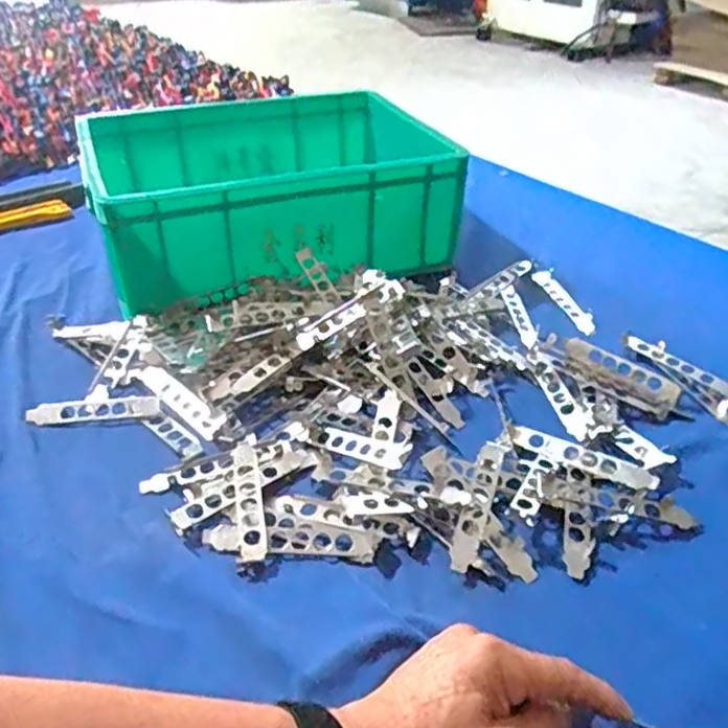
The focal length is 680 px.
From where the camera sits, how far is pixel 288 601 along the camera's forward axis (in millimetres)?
444

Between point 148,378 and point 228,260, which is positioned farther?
point 228,260

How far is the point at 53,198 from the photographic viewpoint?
0.99 m

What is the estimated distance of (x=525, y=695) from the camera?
338 mm

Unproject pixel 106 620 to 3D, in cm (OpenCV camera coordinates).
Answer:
(-16.6, 16.5, 43.9)

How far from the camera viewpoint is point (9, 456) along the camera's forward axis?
574mm

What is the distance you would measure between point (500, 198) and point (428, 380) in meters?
0.54

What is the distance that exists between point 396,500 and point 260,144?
650 millimetres

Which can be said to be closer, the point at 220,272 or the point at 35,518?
the point at 35,518

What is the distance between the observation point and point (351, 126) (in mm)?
1001

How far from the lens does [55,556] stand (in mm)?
483

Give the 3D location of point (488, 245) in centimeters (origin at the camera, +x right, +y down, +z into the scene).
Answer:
(16.4, -15.6, 89.6)

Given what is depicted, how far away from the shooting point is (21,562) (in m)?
0.48

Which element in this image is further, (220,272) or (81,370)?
(220,272)

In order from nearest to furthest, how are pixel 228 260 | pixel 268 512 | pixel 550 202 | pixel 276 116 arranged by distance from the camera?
pixel 268 512, pixel 228 260, pixel 276 116, pixel 550 202

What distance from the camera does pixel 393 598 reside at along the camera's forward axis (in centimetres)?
44.5

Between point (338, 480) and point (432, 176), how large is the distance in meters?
0.40

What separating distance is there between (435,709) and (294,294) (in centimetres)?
44.9

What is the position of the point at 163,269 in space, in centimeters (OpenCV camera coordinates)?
(-21.3, -10.1, 72.6)

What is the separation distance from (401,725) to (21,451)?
0.41 m

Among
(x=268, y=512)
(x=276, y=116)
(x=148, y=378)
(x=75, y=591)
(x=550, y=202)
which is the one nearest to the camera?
(x=75, y=591)

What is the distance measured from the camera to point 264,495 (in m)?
0.52

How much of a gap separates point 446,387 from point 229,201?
28.9 cm
